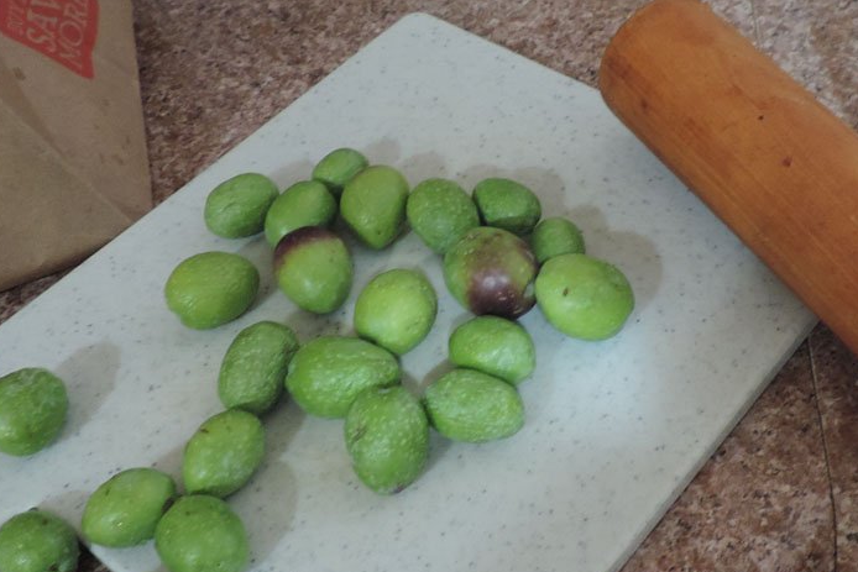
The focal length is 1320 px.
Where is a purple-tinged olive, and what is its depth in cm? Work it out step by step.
Position in the image: (491, 272)
Opposite edges: (453, 245), (534, 304)
Size in pixels = sqrt((534 - 453)**2 + (304 - 245)**2) = 100 px
Physical size ~ 2.8 cm
Depth = focal length * physical size / size in pixels = 1320 * 2.8 / 100 = 37.0 cm
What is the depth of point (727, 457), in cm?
35.9
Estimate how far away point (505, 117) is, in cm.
43.6
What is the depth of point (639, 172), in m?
0.42
